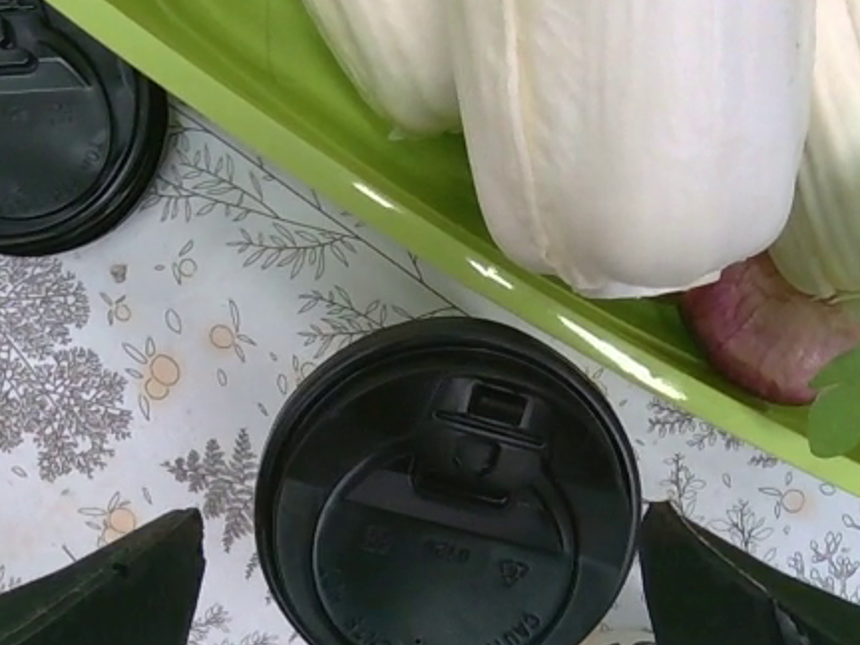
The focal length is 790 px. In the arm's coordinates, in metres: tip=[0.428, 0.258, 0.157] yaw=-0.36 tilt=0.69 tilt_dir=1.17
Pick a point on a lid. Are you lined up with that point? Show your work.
Lid: at (448, 496)
Where the gripper would land if it went straight down: (419, 496)
Offset right in the image ≈ 0.006 m
Offset up in the image ≈ 0.000 m
Image right, in the arm's axes = (cos(yaw), sin(yaw)) = (cos(-0.36), sin(-0.36)) = (0.936, -0.352)
Image up, in the arm's axes = (-sin(yaw), cos(yaw)) = (0.352, 0.936)
Move = offset right * image right + offset up * image up = 0.006 * (0.936, -0.352) + 0.000 * (0.352, 0.936) = (0.006, -0.002) m
New position = tip + move = (0.428, 0.258) + (0.006, -0.002) = (0.434, 0.256) m
Distance to move = sqrt(0.006^2 + (-0.002)^2) = 0.006 m
Lined up (within 0.02 m)? 0.006 < 0.02, so yes
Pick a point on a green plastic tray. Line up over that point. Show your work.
Green plastic tray: at (204, 14)
Where the gripper would land if it went straight down: (419, 496)
Offset right in the image ≈ -0.067 m
Offset up in the image ≈ 0.131 m
Image right, in the arm's axes = (cos(yaw), sin(yaw)) = (cos(-0.36), sin(-0.36)) = (0.936, -0.352)
Image up, in the arm's axes = (-sin(yaw), cos(yaw)) = (0.352, 0.936)
Move = offset right * image right + offset up * image up = -0.067 * (0.936, -0.352) + 0.131 * (0.352, 0.936) = (-0.017, 0.146) m
New position = tip + move = (0.428, 0.258) + (-0.017, 0.146) = (0.411, 0.404) m
Distance to move = sqrt((-0.017)^2 + 0.146^2) = 0.147 m
Lined up already (within 0.02 m)? 0.147 >= 0.02, so no
